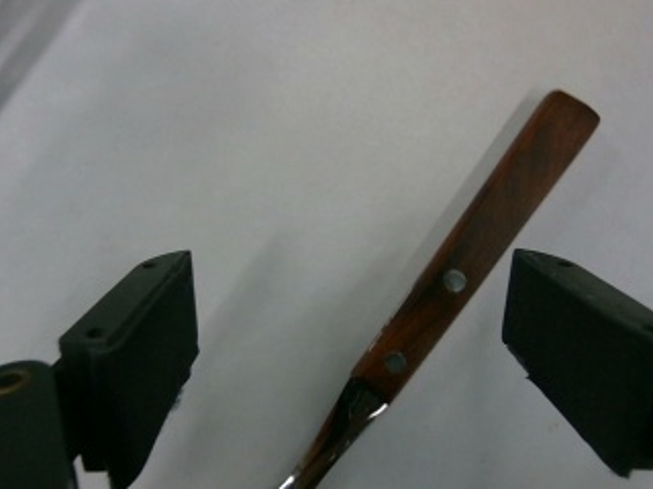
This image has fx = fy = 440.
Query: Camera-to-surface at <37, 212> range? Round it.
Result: Around 13 cm.
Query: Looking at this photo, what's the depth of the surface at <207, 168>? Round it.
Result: Roughly 13 cm.
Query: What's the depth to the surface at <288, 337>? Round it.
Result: 13 cm.
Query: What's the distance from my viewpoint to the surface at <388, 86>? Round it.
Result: Around 13 cm.
